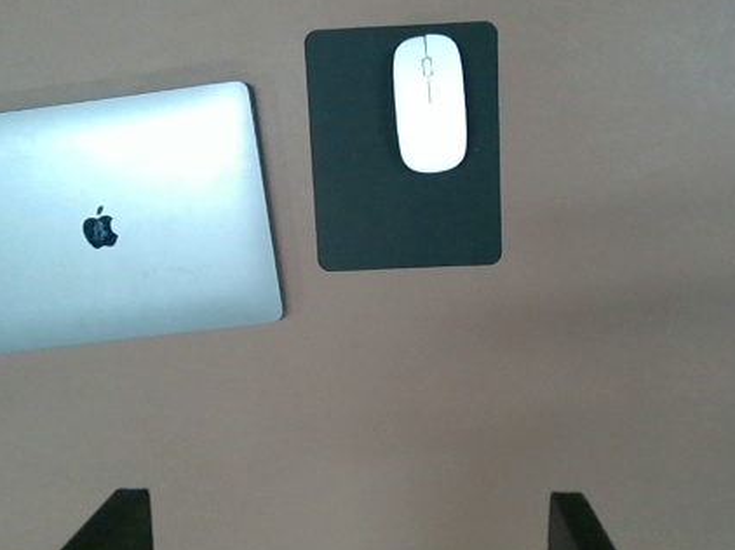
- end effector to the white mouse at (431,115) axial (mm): 416
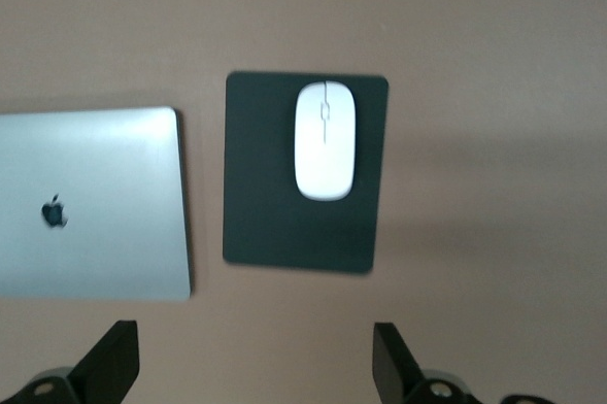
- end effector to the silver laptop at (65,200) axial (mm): 285
